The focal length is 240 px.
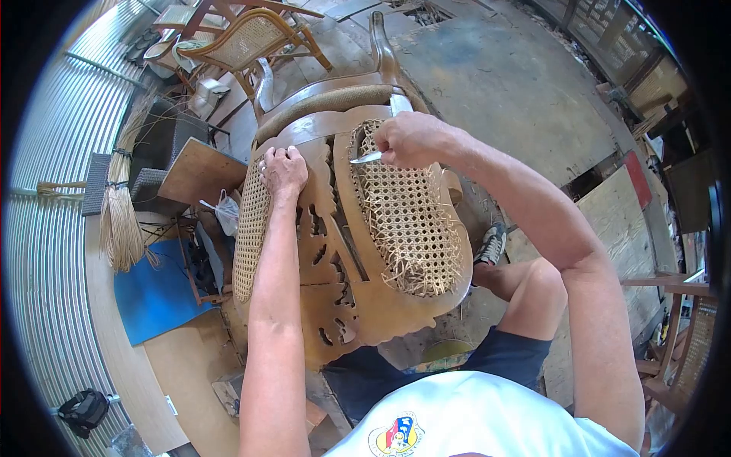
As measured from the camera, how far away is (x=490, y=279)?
0.62 m

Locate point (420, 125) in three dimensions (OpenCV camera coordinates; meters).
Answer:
(0.067, -0.142, 0.260)

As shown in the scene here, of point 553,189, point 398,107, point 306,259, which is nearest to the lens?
point 553,189

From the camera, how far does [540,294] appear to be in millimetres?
357

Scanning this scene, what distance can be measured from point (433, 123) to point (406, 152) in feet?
0.17

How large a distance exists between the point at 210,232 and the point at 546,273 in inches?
58.86

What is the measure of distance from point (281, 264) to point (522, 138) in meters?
1.07

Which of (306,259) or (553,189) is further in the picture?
(306,259)

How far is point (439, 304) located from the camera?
1.277 feet

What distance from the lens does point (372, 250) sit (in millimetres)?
406

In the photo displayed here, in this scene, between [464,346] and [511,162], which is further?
[464,346]

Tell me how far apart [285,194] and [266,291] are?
183 millimetres

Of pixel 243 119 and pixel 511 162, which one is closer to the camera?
pixel 511 162

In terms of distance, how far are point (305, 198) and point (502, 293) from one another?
52.1cm

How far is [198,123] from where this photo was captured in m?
1.00

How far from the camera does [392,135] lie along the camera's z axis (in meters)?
0.28

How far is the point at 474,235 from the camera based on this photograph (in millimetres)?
903

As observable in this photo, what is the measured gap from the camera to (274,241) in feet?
1.12

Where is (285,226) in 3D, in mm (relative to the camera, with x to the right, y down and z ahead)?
(-132, -22, 364)

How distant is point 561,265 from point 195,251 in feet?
4.79

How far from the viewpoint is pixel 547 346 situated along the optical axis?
35.0 centimetres

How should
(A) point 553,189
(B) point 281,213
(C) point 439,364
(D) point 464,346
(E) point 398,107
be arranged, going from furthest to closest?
(D) point 464,346, (C) point 439,364, (E) point 398,107, (B) point 281,213, (A) point 553,189

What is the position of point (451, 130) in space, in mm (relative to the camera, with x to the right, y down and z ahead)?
(100, -129, 241)
